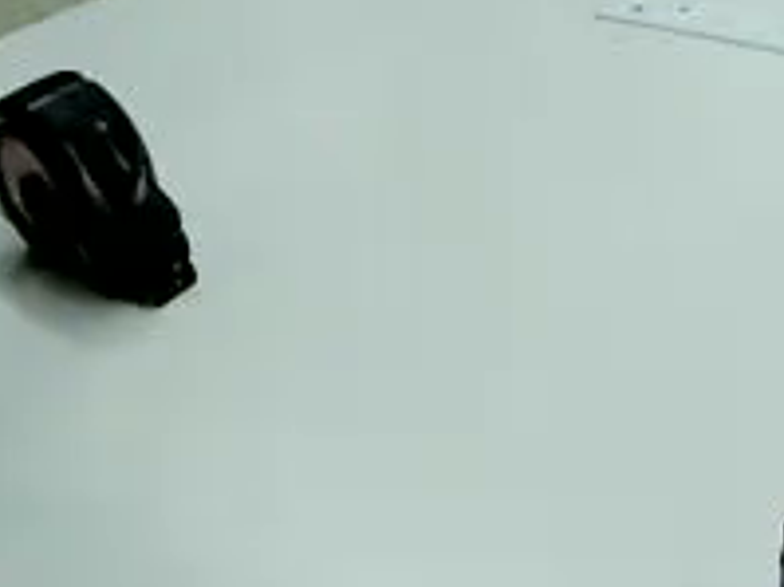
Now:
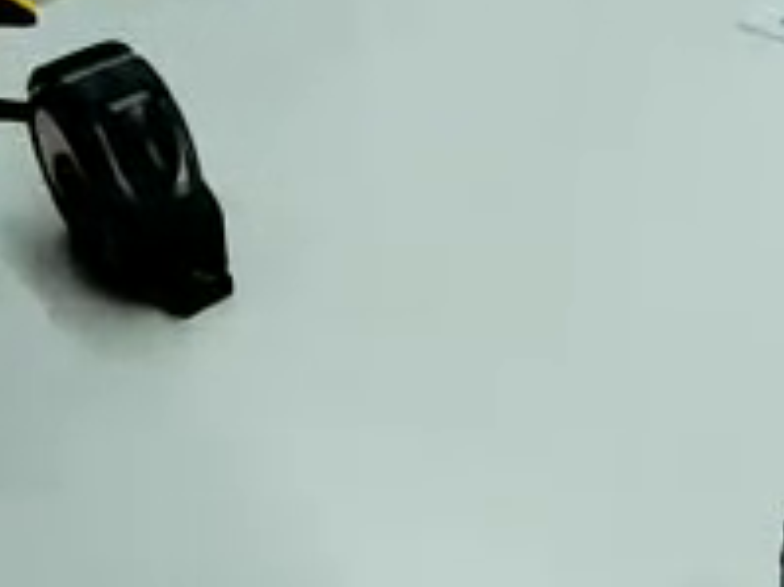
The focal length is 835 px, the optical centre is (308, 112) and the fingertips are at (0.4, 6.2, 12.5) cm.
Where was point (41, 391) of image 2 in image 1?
[16, 401]
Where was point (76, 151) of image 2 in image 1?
[47, 167]
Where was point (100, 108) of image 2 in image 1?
[66, 127]
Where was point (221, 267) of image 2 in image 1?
[185, 259]
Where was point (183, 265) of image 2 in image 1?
[150, 263]
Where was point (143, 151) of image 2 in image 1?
[110, 159]
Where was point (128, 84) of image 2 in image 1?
[86, 105]
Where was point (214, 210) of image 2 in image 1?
[172, 212]
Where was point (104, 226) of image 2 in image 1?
[73, 236]
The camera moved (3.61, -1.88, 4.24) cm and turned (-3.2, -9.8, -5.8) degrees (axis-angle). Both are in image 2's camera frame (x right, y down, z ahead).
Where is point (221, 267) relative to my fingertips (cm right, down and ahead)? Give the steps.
Same point in image 1: (185, 259)
Lens distortion: small
With the camera's turn undone = (185, 259) rotated by (3.2, 9.8, 5.8) degrees = (317, 204)
Parallax in x = 317 - 221 = 96 px
Pixels from centre = 317 - 308 = 9 px
Depth = (focal length * move right - pixels from centre * move ahead) / parallax = (835 * 3.61 - 9 * 4.24) / 96 = (3014.35 - 38.16) / 96 = 2976.19 / 96 = 31.0 cm
Right of the camera = (x - centre x) * depth / focal length = (221 - 308) * 31.0 / 835 = -3.2 cm
Down from the camera = (y - centre y) * depth / focal length = (267 - 112) * 31.0 / 835 = 5.8 cm
From the fingertips = (right, down, depth) - fingertips = (-3.2, 5.8, 31.0) - (0.4, 6.2, 12.5) = (-3.6, -0.4, 18.5) cm
Between the fingers? no
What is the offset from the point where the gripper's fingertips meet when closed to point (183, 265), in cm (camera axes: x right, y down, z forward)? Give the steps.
Same point in image 1: (150, 263)
Lens distortion: small
With the camera's turn undone = (150, 263) rotated by (3.2, 9.8, 5.8) degrees = (283, 204)
Parallax in x = 283 - 183 = 100 px
Pixels from centre = 283 - 308 = -25 px
Depth = (focal length * move right - pixels from centre * move ahead) / parallax = (835 * 3.61 - (-25) * 4.24) / 100 = (3014.35 - (-106)) / 100 = 3120.35 / 100 = 31.2 cm
Right of the camera: about -4.8 cm
Down from the camera: about 5.8 cm
From the fingertips = (right, down, depth) - fingertips = (-4.8, 5.8, 31.2) - (0.4, 6.2, 12.5) = (-5.2, -0.4, 18.7) cm
Between the fingers? no
